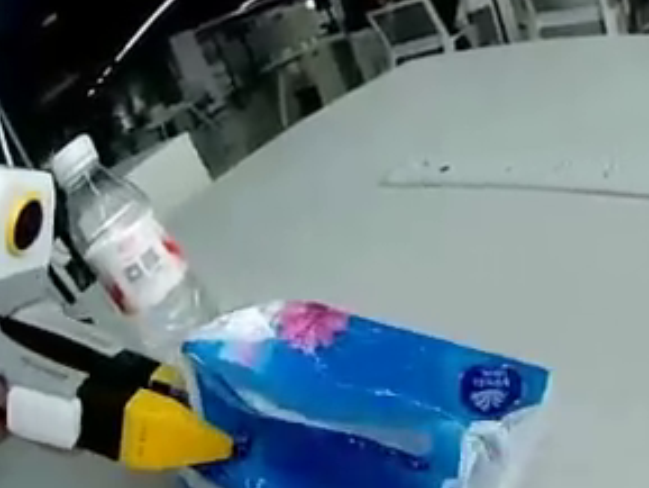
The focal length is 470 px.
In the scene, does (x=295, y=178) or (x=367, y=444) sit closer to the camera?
(x=367, y=444)

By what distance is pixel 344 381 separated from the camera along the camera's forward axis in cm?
16.8

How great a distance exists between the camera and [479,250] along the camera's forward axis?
0.925ft

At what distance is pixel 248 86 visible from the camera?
16.923 ft

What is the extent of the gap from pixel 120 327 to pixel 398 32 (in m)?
2.868

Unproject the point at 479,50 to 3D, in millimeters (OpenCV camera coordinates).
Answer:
(293, -412, 893)

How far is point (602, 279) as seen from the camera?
0.697 feet

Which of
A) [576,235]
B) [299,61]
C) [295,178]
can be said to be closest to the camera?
[576,235]

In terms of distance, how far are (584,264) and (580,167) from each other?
0.126 m

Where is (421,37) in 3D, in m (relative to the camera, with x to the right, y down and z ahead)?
(0.536, -1.343, 2.807)

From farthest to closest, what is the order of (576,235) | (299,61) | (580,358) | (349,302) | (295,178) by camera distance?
(299,61) → (295,178) → (349,302) → (576,235) → (580,358)

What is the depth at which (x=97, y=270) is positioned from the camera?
0.911ft

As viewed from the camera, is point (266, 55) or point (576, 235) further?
point (266, 55)

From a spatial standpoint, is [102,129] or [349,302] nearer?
[349,302]

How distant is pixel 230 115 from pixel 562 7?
12.468 feet

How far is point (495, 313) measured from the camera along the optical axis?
22.9cm

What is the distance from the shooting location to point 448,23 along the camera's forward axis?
2.775m

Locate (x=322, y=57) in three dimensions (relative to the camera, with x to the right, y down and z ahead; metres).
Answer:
(-0.101, -1.730, 4.190)

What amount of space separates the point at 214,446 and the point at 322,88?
4495mm

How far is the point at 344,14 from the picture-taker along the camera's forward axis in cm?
310.1

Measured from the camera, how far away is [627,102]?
0.395 metres

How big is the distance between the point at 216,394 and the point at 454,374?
9.5 cm

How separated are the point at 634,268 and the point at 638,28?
9.598 ft
